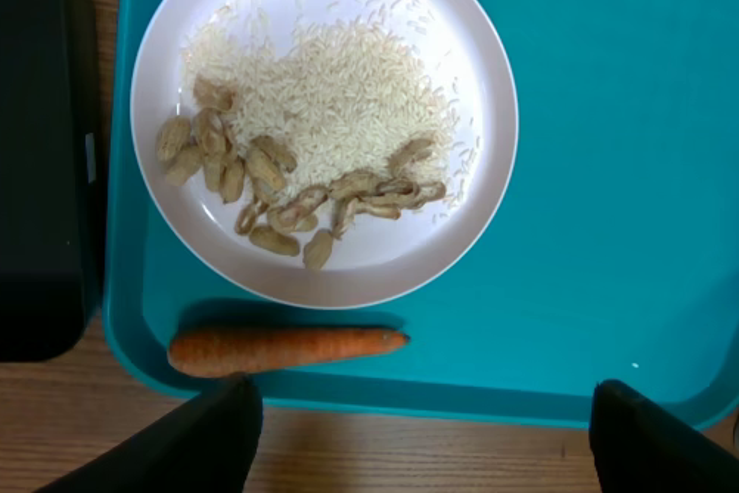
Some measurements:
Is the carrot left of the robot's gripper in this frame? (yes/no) yes
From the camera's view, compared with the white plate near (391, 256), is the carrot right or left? left
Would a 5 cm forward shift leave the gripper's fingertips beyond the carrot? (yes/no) no
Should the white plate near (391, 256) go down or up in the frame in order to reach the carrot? down
